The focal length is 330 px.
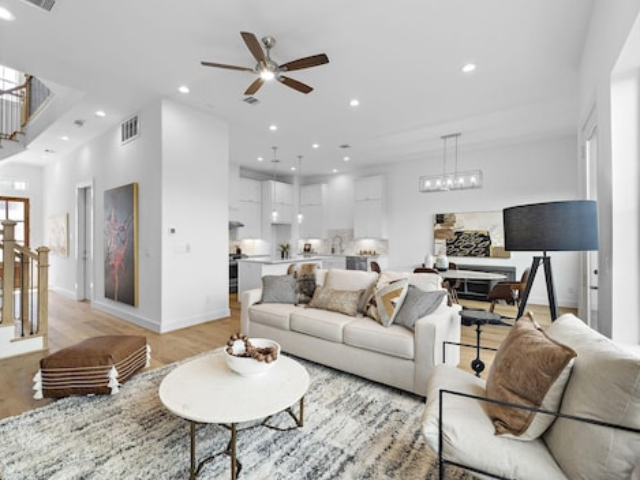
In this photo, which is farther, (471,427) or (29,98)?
(29,98)

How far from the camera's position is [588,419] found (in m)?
1.27

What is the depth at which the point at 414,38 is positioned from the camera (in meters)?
3.03

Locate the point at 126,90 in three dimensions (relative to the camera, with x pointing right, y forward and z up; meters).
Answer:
(-2.39, 3.92, 1.83)

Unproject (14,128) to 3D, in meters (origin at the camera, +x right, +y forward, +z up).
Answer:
(-6.24, 6.39, 2.27)

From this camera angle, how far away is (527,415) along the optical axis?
1479mm

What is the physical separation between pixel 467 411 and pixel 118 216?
16.6ft

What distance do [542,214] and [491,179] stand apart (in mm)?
5156

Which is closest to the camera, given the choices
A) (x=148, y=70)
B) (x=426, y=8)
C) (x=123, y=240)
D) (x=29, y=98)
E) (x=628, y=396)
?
(x=628, y=396)

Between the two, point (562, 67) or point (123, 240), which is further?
point (123, 240)

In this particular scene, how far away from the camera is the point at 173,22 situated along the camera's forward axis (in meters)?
2.71

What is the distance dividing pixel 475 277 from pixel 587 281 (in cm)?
214

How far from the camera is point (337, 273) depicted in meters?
3.69

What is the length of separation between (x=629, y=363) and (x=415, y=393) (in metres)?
1.65

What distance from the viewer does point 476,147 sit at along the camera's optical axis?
22.1 feet

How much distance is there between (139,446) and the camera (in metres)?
1.94

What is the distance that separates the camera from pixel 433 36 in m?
3.00

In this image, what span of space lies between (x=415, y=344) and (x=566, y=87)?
3.76m

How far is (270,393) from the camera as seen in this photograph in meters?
1.84

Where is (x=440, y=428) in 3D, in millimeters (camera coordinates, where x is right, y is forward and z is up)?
(511, 1488, -815)

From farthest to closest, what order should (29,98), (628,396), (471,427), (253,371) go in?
(29,98)
(253,371)
(471,427)
(628,396)

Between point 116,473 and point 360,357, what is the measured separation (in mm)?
1845

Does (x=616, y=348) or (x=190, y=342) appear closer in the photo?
(x=616, y=348)
